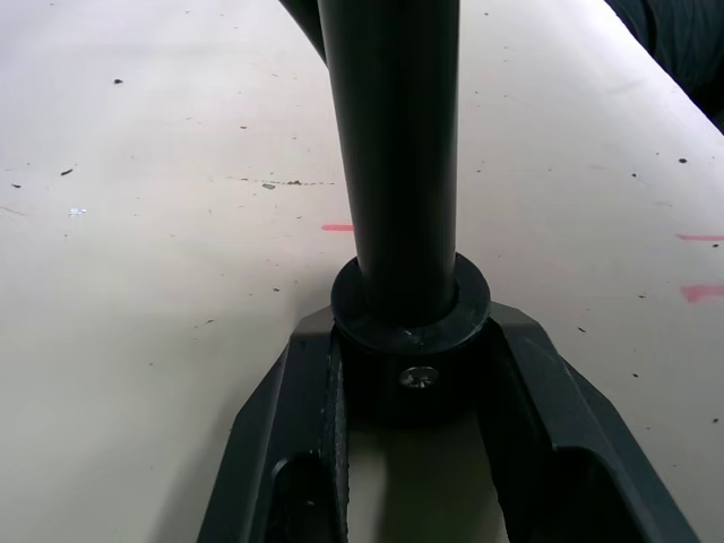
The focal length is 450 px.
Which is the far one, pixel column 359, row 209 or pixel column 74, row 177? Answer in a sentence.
It would be pixel column 74, row 177.

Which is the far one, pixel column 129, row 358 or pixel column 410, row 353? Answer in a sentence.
It would be pixel column 129, row 358.

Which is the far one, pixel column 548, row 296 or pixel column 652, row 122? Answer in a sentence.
It would be pixel column 652, row 122.

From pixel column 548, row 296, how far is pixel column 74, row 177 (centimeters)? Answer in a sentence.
It comes to 15cm.

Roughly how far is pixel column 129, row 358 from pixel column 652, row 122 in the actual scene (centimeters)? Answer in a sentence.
It comes to 18cm.

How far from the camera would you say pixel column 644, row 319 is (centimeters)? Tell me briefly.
About 10cm.

